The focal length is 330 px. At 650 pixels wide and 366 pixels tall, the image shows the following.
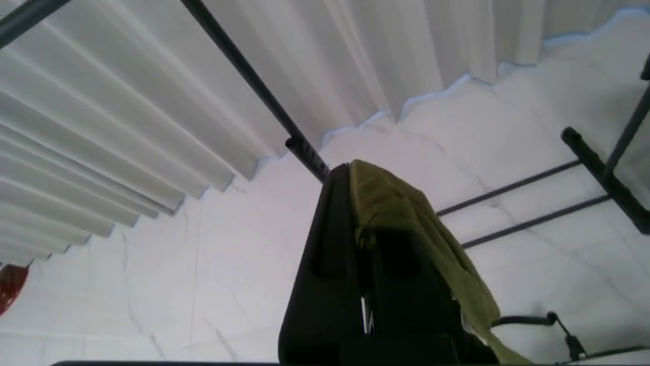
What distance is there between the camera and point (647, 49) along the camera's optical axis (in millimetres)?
1176

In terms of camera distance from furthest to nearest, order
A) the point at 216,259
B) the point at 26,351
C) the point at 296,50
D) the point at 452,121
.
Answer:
the point at 26,351 → the point at 216,259 → the point at 452,121 → the point at 296,50

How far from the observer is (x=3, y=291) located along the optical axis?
2.107 metres

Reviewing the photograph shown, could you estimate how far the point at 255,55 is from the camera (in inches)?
46.41

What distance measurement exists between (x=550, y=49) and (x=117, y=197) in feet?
7.052

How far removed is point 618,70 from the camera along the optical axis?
1.183 m

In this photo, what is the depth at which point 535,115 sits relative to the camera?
1.236 meters

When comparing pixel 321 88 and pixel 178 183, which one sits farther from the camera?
pixel 178 183

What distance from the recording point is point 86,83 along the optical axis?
1159mm

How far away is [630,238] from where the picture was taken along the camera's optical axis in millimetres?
944

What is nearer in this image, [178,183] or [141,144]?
[141,144]

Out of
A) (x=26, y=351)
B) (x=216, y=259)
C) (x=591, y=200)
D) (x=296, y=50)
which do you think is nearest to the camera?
(x=591, y=200)

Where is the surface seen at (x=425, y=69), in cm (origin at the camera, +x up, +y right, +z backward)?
(48.2, 42.7, -136.7)

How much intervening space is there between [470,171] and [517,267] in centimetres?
38.4

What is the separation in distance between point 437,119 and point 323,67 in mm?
536

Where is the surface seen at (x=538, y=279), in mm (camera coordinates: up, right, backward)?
(-288, 658, -990)

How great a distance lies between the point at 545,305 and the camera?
0.953 m

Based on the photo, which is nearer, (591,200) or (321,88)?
(591,200)

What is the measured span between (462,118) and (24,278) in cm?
286.4

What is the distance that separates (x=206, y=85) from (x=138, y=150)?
50.6 cm

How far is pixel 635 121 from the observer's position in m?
0.789

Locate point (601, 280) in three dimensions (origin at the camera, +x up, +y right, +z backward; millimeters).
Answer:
(-273, 797, -926)

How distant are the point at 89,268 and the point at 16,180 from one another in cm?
68.2
